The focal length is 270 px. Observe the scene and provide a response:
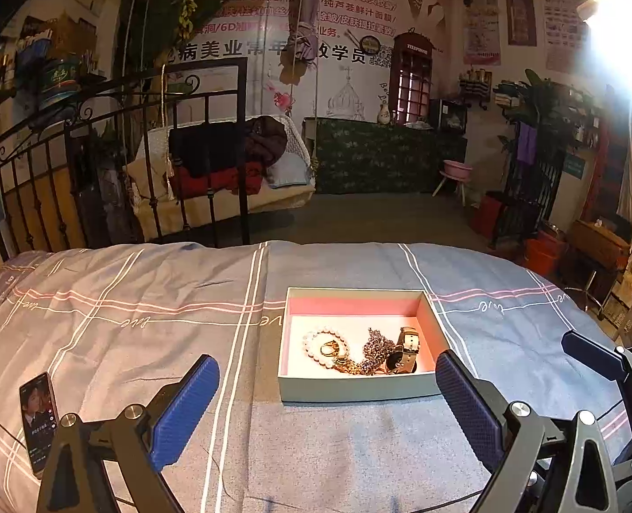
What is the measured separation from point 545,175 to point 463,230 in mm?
1135

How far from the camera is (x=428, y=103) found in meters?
2.729

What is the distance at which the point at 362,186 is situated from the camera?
262.9 cm

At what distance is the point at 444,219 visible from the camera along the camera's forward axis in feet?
7.275

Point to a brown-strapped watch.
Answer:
[406, 349]

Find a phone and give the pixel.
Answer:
(40, 417)

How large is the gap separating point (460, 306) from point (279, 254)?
35.4 centimetres

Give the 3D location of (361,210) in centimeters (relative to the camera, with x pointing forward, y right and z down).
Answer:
(225.8, 37.9, -39.2)

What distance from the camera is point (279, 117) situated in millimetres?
1851

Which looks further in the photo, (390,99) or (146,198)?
(390,99)

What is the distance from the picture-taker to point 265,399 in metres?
0.268

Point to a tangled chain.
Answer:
[379,346]

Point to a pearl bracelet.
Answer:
(315, 349)

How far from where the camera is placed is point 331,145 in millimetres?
2363

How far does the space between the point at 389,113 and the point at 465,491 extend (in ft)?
10.565

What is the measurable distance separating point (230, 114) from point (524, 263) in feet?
9.471

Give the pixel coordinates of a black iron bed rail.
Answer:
(120, 156)

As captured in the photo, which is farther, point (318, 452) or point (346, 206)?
point (346, 206)

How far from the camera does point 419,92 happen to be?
2654 mm

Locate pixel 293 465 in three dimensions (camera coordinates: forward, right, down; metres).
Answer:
(0.197, -0.023, 0.193)

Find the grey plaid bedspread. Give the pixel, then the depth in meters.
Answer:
(151, 315), 0.383 meters

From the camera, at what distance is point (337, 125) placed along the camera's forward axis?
2292mm
